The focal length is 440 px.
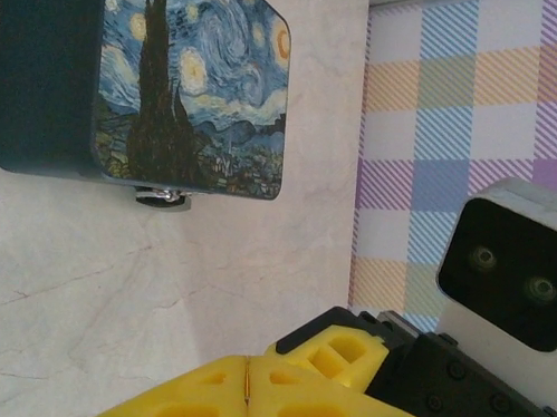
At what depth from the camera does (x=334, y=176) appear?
643 millimetres

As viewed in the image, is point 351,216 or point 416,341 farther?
point 351,216

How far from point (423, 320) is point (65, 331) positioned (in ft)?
2.069

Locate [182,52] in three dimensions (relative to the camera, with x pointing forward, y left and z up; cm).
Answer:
(21.2, 4.7, 7.6)

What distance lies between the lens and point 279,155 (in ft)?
1.030

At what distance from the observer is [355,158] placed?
0.727 metres

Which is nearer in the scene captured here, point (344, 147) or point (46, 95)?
point (46, 95)

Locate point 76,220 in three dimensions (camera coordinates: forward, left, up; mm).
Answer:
(249, 119, -7)

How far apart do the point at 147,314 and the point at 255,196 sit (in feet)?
0.384

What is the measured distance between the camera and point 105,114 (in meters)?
0.171

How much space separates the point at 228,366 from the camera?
8.3cm

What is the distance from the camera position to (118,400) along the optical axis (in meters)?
0.285

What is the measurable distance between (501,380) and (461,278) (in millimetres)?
37

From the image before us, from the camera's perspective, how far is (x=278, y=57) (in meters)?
0.304

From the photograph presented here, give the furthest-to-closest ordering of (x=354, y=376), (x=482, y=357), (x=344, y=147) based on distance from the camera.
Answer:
(x=344, y=147) > (x=482, y=357) > (x=354, y=376)

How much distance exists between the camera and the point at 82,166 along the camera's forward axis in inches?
6.76

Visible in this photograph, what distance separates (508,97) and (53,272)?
71.4 centimetres

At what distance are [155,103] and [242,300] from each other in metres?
0.268

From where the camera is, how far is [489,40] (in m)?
0.732

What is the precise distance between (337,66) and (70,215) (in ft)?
1.591

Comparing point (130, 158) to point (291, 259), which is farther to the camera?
point (291, 259)

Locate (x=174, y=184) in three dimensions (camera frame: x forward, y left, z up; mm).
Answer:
(212, 51, 12)

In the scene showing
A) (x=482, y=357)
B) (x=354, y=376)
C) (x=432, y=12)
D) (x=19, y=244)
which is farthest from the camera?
(x=432, y=12)
